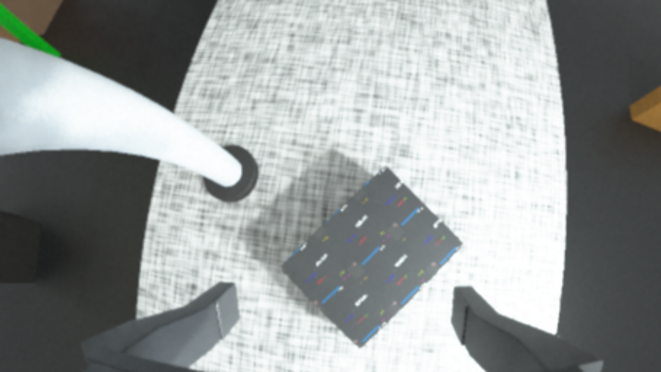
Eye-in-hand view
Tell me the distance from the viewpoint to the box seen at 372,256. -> 39.8 cm.
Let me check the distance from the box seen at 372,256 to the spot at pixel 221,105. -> 36.6 cm.
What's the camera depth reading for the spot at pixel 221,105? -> 55.6 cm.
